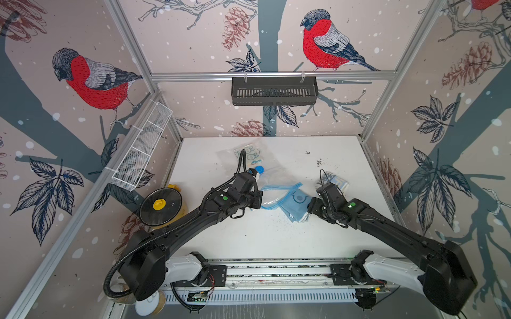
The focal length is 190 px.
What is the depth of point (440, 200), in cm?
71.2
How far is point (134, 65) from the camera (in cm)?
87.3
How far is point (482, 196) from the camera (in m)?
0.567
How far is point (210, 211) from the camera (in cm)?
53.6
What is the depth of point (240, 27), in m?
0.818
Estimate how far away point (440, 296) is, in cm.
41.1
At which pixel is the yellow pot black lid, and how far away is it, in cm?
(160, 205), 79.1 cm
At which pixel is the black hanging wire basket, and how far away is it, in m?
(246, 91), 0.954 m
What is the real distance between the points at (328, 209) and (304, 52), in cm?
69.8
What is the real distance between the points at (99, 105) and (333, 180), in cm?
103.7
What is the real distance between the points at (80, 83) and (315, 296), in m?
1.080
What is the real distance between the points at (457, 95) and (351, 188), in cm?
53.9
